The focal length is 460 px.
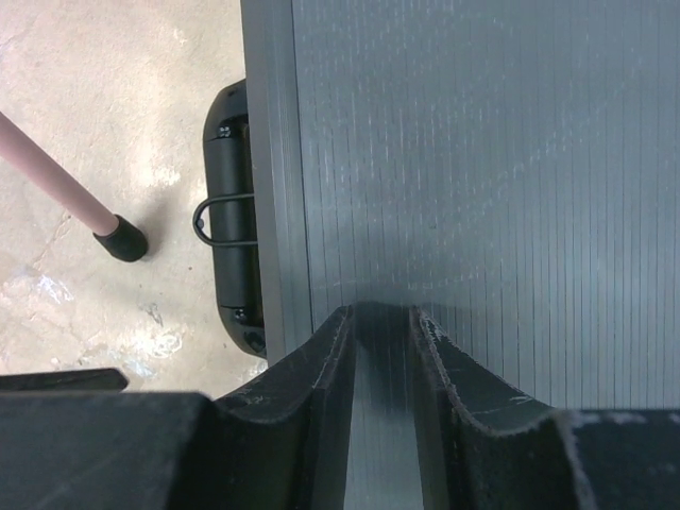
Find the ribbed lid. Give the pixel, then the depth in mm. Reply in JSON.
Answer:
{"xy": [563, 159], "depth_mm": 137}

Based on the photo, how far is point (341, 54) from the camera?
14.6 cm

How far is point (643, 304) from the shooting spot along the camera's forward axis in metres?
0.135

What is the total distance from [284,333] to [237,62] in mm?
170

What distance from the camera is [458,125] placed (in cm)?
14.2

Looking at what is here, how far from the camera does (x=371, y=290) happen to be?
0.149 metres

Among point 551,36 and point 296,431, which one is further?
point 551,36

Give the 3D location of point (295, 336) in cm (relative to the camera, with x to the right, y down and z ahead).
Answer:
(-1.4, 2.7, 15.4)

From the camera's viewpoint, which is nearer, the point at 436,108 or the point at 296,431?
the point at 296,431

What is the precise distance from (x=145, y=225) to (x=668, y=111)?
0.260 meters

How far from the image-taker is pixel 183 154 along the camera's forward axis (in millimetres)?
269

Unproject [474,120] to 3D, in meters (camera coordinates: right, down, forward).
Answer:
(0.042, -0.042, 0.141)

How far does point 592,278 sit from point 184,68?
23.5 cm

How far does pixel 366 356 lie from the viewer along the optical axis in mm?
150

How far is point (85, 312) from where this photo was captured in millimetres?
293

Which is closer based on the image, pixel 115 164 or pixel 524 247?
pixel 524 247

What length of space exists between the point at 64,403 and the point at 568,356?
0.140m

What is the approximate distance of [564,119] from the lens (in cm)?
13.6
